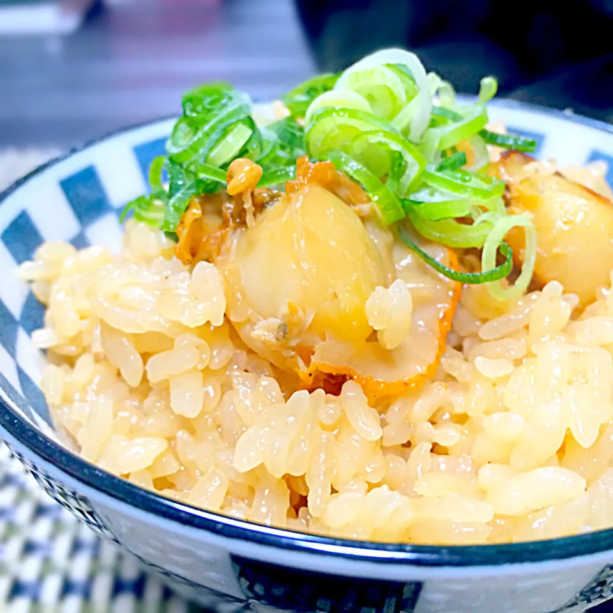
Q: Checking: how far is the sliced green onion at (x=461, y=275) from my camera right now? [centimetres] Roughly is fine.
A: 14 centimetres
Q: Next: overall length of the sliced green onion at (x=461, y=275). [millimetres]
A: 16 millimetres
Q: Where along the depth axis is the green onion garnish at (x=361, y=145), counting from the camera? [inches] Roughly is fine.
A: 6 inches
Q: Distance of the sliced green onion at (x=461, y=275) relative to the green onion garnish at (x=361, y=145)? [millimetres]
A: 25 millimetres
